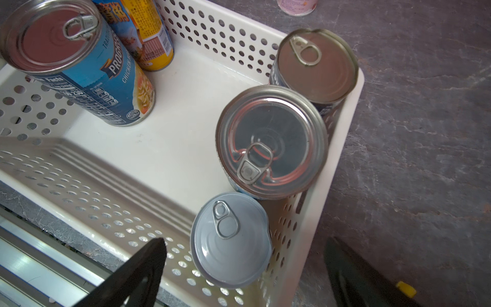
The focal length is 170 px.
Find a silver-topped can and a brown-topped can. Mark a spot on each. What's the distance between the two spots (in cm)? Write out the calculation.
Silver-topped can: pixel (271, 133), depth ~ 13.7 cm
Brown-topped can: pixel (314, 67), depth ~ 15.5 cm
Gap across the image ~ 7.0 cm
Depth gap = 15.5 - 13.7 = 1.8 cm
Distance = sqrt(gap across the image**2 + depth gap**2) = sqrt(7.0**2 + 1.8**2) = 7.2 cm
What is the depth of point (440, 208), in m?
0.229
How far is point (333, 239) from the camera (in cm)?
9.1
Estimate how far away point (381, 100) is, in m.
0.271
